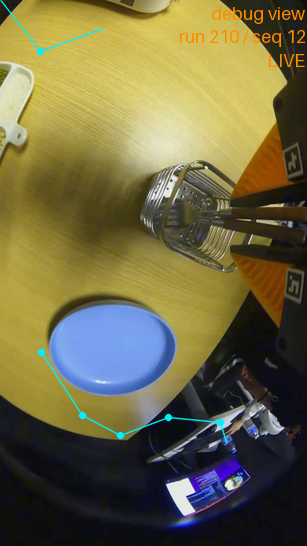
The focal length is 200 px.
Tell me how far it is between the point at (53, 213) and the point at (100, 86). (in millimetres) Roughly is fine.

166 millimeters.

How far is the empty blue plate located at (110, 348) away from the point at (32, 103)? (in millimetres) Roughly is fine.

365 millimeters.

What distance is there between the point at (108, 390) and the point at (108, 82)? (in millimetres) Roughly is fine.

464 millimeters.

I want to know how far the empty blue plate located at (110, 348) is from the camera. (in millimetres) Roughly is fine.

307 millimeters.

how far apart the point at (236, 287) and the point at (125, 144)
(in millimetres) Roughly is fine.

320 millimeters.

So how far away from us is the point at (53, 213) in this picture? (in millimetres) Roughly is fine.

206 millimeters.

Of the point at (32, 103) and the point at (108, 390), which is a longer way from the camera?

The point at (108, 390).

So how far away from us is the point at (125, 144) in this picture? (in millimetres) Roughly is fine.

195 millimeters.

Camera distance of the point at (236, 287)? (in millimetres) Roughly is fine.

353 millimeters.

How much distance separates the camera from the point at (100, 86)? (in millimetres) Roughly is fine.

152 millimeters.

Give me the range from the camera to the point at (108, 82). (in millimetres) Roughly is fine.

152 millimeters.

